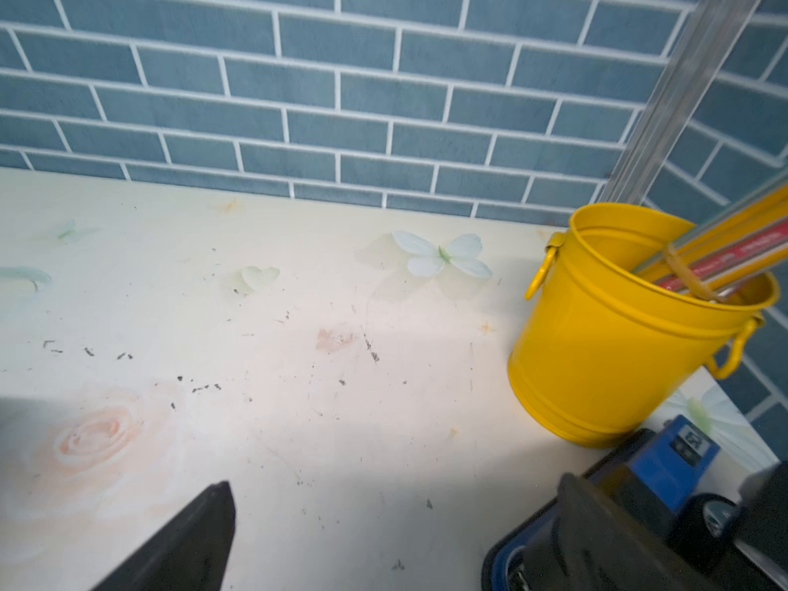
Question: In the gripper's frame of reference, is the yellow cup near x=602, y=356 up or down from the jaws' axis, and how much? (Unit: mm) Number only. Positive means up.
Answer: -24

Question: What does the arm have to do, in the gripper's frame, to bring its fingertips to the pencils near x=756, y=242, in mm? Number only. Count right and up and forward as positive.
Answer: (+177, +39, +92)

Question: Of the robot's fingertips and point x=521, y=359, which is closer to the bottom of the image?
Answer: the robot's fingertips

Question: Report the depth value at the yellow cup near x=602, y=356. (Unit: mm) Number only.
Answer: 188

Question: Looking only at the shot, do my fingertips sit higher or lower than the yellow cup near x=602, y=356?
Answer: lower

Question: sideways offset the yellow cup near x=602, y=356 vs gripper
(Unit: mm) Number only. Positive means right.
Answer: +122

